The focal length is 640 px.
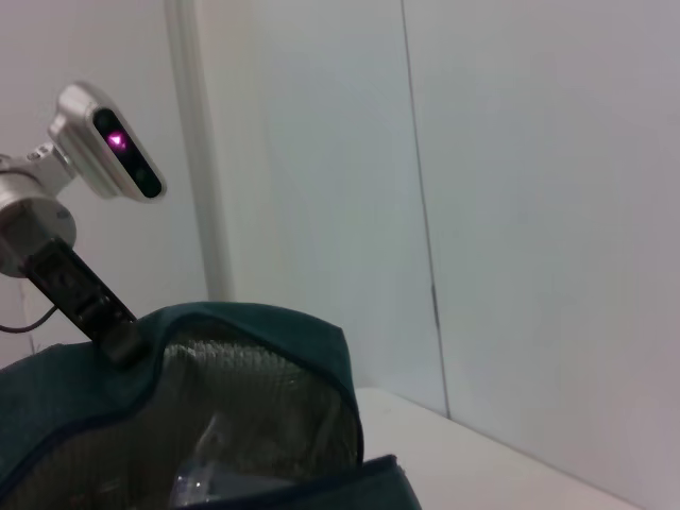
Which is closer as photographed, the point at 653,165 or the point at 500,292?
the point at 653,165

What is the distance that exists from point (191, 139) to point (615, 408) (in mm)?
1054

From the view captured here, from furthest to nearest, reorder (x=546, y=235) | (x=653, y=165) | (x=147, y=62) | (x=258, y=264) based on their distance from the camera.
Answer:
(x=147, y=62), (x=258, y=264), (x=546, y=235), (x=653, y=165)

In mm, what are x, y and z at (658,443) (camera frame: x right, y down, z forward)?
(221, 132, 463)

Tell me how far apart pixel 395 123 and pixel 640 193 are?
0.286 meters

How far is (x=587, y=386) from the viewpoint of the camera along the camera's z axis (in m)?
0.510

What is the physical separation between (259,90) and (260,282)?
12.36 inches

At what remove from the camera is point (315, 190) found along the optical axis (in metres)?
0.847

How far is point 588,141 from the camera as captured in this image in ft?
1.522

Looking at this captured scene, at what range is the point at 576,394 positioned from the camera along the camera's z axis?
52.0 cm

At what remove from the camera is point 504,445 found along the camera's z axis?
0.609m

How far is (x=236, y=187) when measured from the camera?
111.1 centimetres

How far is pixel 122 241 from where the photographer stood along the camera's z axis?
1.377 meters

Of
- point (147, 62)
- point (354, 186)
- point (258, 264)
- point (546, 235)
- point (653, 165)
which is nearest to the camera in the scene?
point (653, 165)

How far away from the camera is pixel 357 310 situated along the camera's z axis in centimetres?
80.3

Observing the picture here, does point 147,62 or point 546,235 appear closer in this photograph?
point 546,235

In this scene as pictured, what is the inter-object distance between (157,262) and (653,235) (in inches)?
44.95

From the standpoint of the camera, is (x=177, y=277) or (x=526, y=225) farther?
(x=177, y=277)

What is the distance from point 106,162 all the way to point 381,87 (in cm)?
34.4

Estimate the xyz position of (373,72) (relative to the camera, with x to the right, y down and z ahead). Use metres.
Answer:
(0.028, -0.196, 0.682)

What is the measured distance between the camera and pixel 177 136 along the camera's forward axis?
1349mm

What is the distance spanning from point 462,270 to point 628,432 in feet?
0.655

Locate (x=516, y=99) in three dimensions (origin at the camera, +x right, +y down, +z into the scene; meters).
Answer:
(0.135, -0.126, 0.514)
